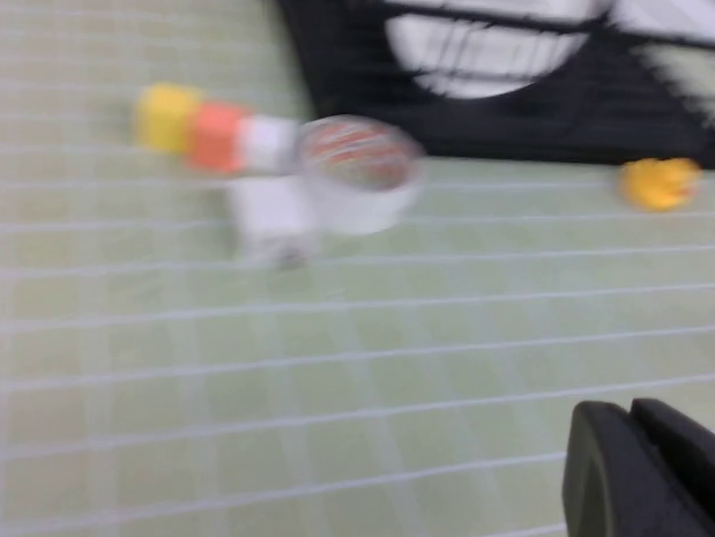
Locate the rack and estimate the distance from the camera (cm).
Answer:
(542,121), 63.3 cm

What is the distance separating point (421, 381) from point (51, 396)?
0.669 feet

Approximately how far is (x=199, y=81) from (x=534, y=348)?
0.354 metres

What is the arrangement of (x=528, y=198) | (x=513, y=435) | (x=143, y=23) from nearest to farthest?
(x=513, y=435), (x=528, y=198), (x=143, y=23)

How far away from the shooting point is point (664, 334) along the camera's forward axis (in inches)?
19.61

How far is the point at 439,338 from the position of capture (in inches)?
17.57

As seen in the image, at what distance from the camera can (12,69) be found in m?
0.548

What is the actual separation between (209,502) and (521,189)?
374 millimetres

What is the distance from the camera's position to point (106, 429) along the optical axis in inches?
13.91

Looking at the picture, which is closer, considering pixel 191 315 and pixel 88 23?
pixel 191 315

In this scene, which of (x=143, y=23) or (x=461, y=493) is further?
(x=143, y=23)

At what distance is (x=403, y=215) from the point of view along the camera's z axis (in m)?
0.529

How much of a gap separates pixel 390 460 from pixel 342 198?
18.7cm

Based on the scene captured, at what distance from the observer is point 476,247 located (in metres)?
0.521

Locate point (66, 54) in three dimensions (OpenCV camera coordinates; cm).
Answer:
(-23.9, -17.6, 57.8)

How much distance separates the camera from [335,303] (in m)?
0.449

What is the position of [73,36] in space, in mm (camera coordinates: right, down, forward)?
(-242, -198, 599)

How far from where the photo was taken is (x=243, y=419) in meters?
0.373
